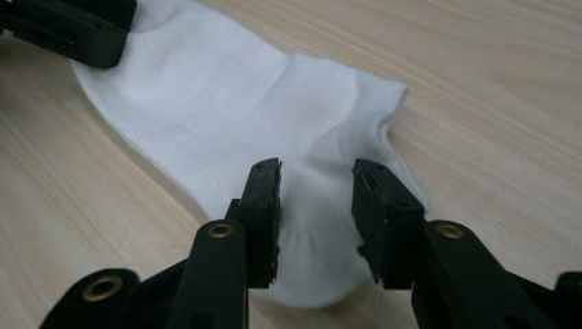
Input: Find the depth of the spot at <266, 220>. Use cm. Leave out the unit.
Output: 7.0
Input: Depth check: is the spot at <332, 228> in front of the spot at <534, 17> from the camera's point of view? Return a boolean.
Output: True
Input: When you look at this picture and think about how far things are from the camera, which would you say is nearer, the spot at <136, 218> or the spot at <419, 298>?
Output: spot at <419, 298>
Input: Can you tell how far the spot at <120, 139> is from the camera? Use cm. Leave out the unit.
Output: 14.2
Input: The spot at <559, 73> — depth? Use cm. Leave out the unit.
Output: 13.2
